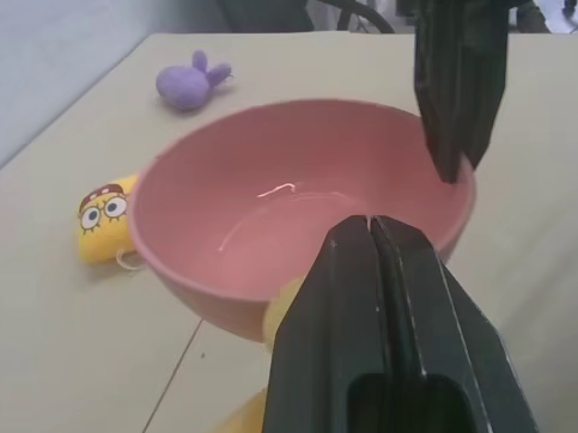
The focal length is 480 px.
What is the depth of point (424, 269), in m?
0.07
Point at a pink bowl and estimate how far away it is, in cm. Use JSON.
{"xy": [235, 207], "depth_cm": 22.9}
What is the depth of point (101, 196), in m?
0.41
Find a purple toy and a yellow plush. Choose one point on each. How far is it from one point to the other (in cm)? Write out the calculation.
Purple toy: at (184, 86), depth ≈ 60.9 cm
Yellow plush: at (102, 218), depth ≈ 40.2 cm
Difference across the image ≈ 16.4 cm
Depth difference = 60.9 − 40.2 = 20.7 cm
Straight-line distance = √(difference across the image² + depth difference²) = √(16.4² + 20.7²) = 26.4 cm
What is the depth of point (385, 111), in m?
0.22
